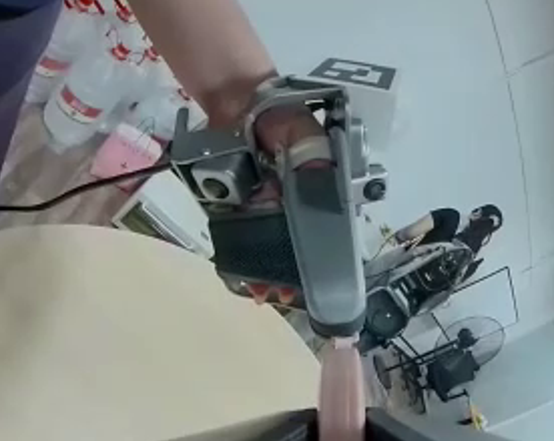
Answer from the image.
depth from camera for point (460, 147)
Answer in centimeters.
190.7
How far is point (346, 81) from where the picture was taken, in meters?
0.181
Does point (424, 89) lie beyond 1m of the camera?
yes
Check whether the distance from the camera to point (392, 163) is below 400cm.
yes
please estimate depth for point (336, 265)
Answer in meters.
0.124
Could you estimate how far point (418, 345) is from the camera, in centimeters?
328.8
